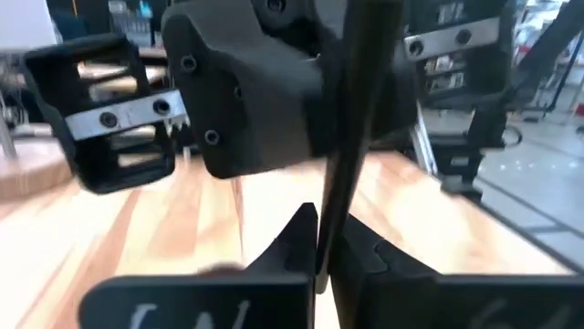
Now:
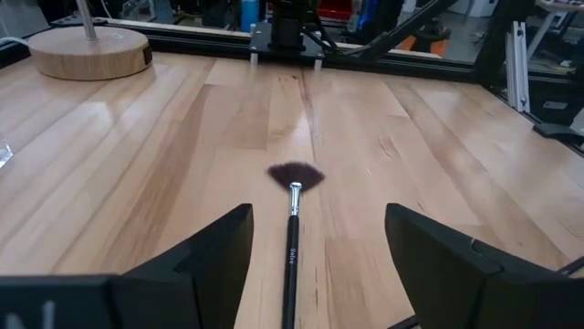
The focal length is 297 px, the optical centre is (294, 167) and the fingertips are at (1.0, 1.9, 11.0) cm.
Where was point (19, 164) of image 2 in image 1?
out of view
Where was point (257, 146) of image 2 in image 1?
[184, 251]
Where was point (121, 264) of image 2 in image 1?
out of view
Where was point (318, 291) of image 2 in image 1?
out of view
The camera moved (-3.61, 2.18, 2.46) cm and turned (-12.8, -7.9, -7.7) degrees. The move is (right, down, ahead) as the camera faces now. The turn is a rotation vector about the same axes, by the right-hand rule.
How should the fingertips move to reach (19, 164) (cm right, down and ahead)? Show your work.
In image 1: out of view, so can't triangulate
Depth by eye ≈ 23.3 cm
Right of the camera ≈ -21.9 cm
Down from the camera ≈ -0.2 cm
Offset = (right, down, depth) − fingertips = (-21.9, -0.2, 23.3) − (1.0, 1.9, 11.0) = (-22.9, -2.1, 12.3) cm
Would the fingertips close on that exact spot? no
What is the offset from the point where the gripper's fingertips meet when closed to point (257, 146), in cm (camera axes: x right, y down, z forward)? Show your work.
In image 1: (184, 251)
Lens distortion: small
With the camera's turn undone = (184, 251) rotated by (12.8, 7.9, 7.7) degrees = (226, 169)
Shift in x = 226 − 257 = -31 px
Pixels from centre = 226 − 294 = -68 px
Depth = (focal length × move right − pixels from centre × move ahead) ÷ shift = (297 × (-3.61) − (-68) × 2.46) ÷ (-31) = (-1072.17 − (-167.28)) ÷ (-31) = -904.89 ÷ (-31) = 29.2 cm
Right of the camera = (x − centre x) × depth ÷ focal length = (257 − 294) × 29.2 ÷ 297 = -3.6 cm
Down from the camera = (y − centre y) × depth ÷ focal length = (146 − 167) × 29.2 ÷ 297 = -2.1 cm
Offset = (right, down, depth) − fingertips = (-3.6, -2.1, 29.2) − (1.0, 1.9, 11.0) = (-4.6, -4.0, 18.2) cm
Would the fingertips close on that exact spot? no
